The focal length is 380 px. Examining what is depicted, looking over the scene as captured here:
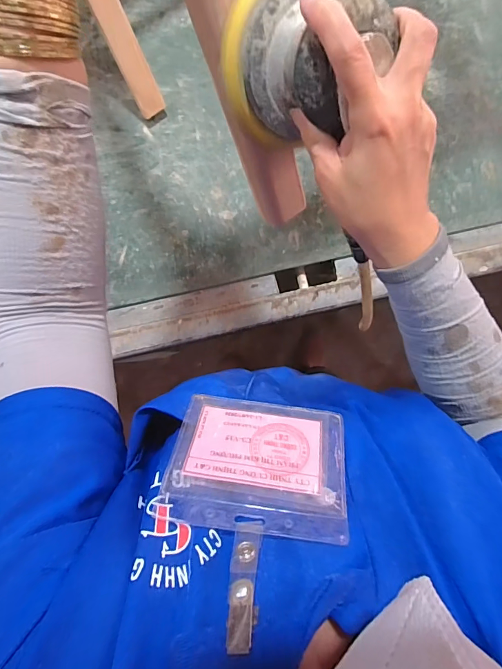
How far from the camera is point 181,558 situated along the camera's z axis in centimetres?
19.8

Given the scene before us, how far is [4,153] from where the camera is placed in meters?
0.23

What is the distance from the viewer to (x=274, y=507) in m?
0.21

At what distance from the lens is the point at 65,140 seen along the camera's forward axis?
23.9 cm

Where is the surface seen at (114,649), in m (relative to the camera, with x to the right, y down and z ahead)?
(-0.059, 0.136, 0.165)

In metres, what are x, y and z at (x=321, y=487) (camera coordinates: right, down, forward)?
(0.040, 0.086, 0.215)

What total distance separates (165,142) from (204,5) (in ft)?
1.50

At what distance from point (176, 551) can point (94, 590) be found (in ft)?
0.13

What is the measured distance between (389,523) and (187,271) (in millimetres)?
542

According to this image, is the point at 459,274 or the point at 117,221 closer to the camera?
the point at 459,274

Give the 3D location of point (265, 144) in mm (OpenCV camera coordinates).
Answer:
(12, -159, 322)

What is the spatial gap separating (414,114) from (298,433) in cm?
20.3

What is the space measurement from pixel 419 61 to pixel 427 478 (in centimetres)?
24.3

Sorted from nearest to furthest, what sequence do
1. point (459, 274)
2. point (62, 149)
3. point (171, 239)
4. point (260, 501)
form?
point (260, 501) < point (62, 149) < point (459, 274) < point (171, 239)

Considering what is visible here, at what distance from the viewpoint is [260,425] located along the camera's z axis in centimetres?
24.7

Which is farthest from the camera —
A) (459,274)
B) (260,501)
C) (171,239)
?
(171,239)

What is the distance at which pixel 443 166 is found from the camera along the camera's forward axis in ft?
2.29

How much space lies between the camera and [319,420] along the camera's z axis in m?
0.25

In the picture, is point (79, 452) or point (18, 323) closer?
point (79, 452)

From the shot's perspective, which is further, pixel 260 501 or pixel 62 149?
pixel 62 149

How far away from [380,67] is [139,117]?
23.00 inches

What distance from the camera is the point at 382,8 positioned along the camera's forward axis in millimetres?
218

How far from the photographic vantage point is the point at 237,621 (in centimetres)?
16.3
